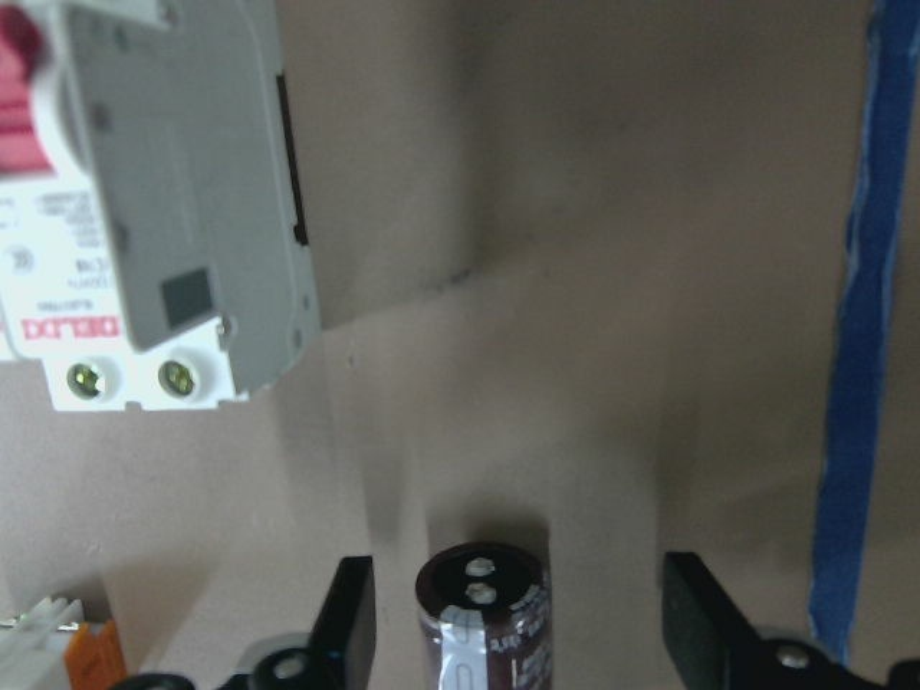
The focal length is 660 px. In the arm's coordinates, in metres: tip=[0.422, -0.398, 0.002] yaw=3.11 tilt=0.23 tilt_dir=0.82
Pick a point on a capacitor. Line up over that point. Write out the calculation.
Capacitor: at (485, 623)
Spot straight below the gripper: (515, 586)
Error right in the image ≈ -0.004 m
Error up in the image ≈ 0.006 m (as if seen from straight overhead; perspective puts the point's pixel below the landing spot)
Image right, in the arm's axes = (cos(yaw), sin(yaw)) = (cos(3.11), sin(3.11)) = (-1.000, 0.032)
Image up, in the arm's axes = (-sin(yaw), cos(yaw)) = (-0.032, -1.000)
Move = error right × image right + error up × image up = -0.004 × (-1.000, 0.032) + 0.006 × (-0.032, -1.000) = (0.004, -0.006) m
New position = tip + move = (0.422, -0.398) + (0.004, -0.006) = (0.426, -0.404) m
Distance to move = √(0.004² + (-0.006)²) = 0.007 m
Lined up before moving (within 0.02 m)? 0.007 < 0.02, so yes
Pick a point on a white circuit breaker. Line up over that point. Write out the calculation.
White circuit breaker: at (160, 201)
Spot straight below the gripper: (515, 586)
Error right in the image ≈ -0.048 m
Error up in the image ≈ 0.094 m
Image right, in the arm's axes = (cos(yaw), sin(yaw)) = (cos(3.11), sin(3.11)) = (-1.000, 0.032)
Image up, in the arm's axes = (-sin(yaw), cos(yaw)) = (-0.032, -1.000)
Move = error right × image right + error up × image up = -0.048 × (-1.000, 0.032) + 0.094 × (-0.032, -1.000) = (0.045, -0.096) m
New position = tip + move = (0.422, -0.398) + (0.045, -0.096) = (0.467, -0.494) m
Distance to move = √(0.045² + (-0.096)²) = 0.106 m
Lined up before moving (within 0.02 m)? 0.106 ≥ 0.02, so no
